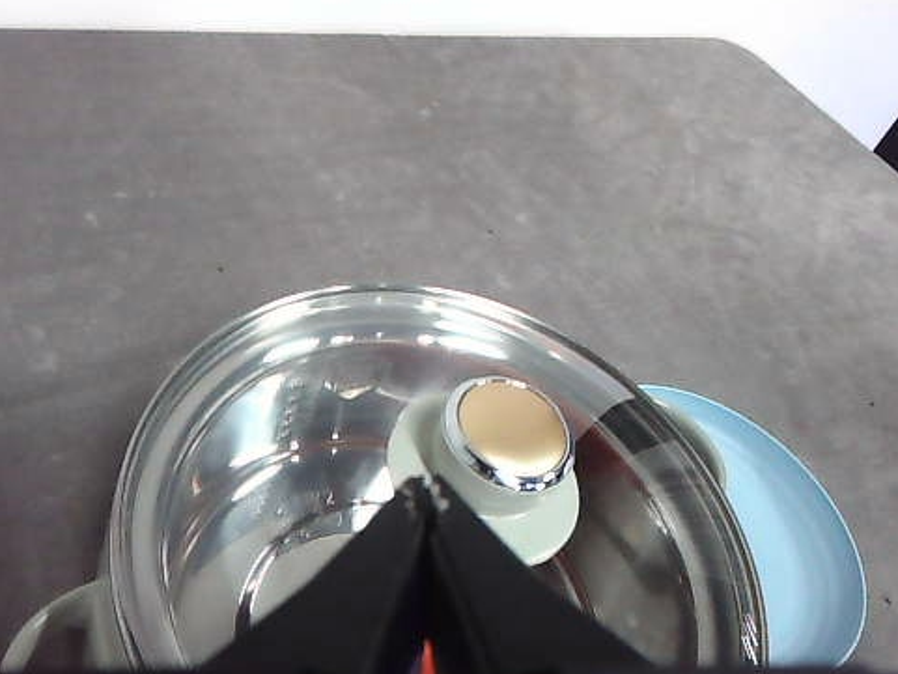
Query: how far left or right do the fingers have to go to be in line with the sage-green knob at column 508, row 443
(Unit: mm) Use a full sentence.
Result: Taken left-right from the claw, the sage-green knob at column 508, row 443 is located 27mm to the right.
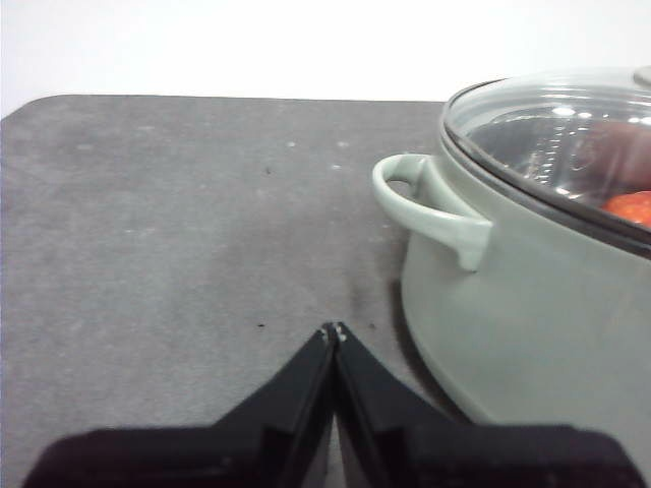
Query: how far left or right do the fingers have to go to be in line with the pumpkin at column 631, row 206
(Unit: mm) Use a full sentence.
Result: Taken left-right from the claw, the pumpkin at column 631, row 206 is located 156mm to the right.
